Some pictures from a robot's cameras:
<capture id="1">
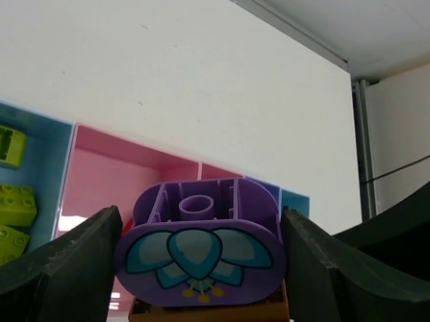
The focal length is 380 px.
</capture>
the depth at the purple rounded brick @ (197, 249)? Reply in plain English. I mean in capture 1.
I'd say 0.129 metres.
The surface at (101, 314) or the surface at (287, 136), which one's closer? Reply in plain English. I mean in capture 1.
The surface at (101, 314) is closest.
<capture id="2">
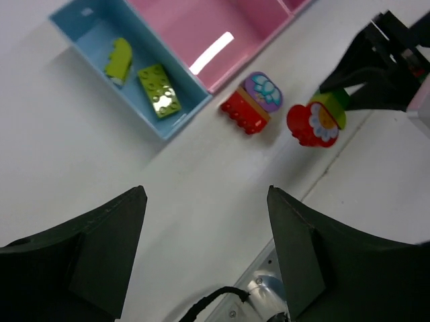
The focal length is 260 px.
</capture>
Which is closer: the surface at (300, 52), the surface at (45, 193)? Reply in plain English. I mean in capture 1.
It looks like the surface at (45, 193) is nearer.
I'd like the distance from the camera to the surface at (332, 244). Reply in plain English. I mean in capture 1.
Looks like 0.100 metres.
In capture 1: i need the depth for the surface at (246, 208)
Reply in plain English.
About 0.147 metres from the camera.
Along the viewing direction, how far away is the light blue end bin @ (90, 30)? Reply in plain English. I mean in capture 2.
Roughly 0.325 metres from the viewpoint.
